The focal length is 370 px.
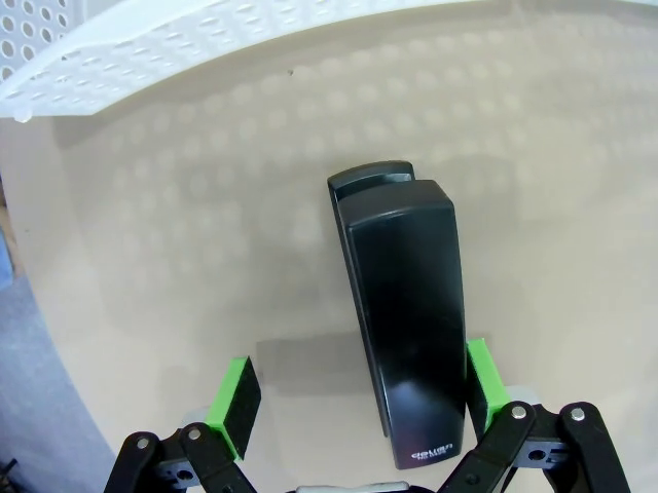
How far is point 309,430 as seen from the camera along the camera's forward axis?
16.3 centimetres

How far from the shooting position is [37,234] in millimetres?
141

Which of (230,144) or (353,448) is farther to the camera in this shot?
(353,448)

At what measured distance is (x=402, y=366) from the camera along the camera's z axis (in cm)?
10.3

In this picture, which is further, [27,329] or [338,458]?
[27,329]

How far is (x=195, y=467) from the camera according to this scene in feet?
0.264

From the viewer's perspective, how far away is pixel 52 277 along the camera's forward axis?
5.73 inches

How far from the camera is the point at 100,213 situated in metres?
0.140

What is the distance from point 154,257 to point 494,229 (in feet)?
0.466

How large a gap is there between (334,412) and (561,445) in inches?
4.13

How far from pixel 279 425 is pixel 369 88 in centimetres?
15.2

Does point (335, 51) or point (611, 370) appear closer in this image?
point (335, 51)

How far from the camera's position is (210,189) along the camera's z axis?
140 mm

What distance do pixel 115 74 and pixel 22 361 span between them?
169.7cm

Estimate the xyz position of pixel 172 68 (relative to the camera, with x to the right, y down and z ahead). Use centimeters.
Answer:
(-5.8, -6.7, 11.6)

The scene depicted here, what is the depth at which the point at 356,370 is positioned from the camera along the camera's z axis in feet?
0.513

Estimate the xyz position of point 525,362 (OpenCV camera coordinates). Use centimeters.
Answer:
(9.4, 5.3, 15.8)
